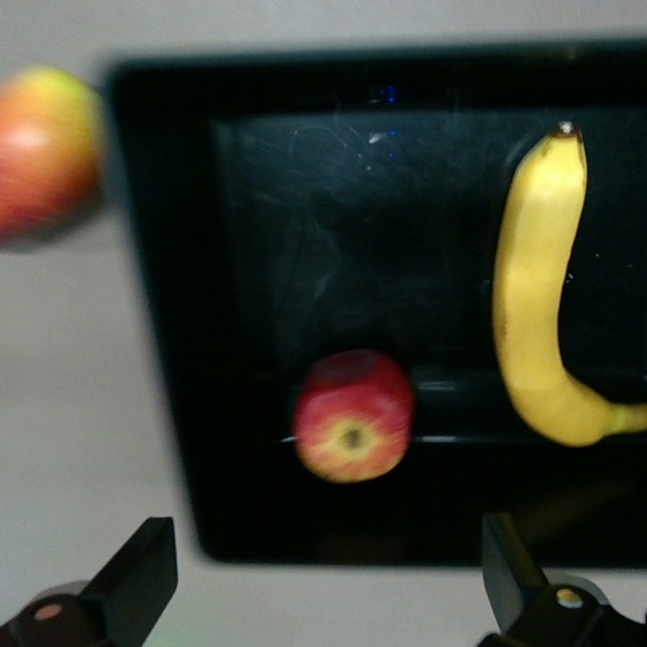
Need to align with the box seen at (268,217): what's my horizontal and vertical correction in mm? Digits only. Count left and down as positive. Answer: (45, -114)
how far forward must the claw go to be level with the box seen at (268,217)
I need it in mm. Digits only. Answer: 144
